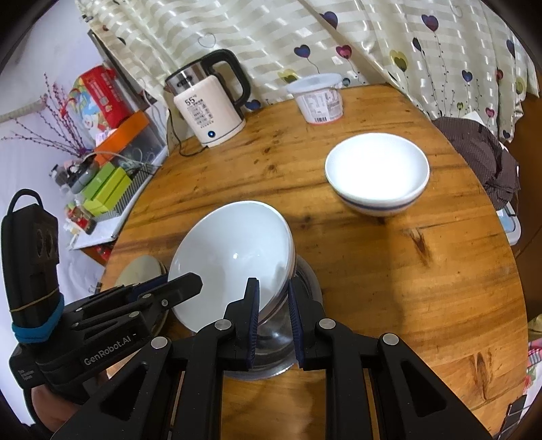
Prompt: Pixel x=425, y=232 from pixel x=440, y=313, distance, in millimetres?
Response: approximately 89 millimetres

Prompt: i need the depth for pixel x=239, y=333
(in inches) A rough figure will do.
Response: approximately 3 inches

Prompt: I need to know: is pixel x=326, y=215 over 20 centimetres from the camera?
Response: yes

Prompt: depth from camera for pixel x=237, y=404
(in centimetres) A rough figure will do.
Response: approximately 15 centimetres

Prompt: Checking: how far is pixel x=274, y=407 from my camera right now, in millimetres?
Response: approximately 140 millimetres

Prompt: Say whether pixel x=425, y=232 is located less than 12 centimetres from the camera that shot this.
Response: no

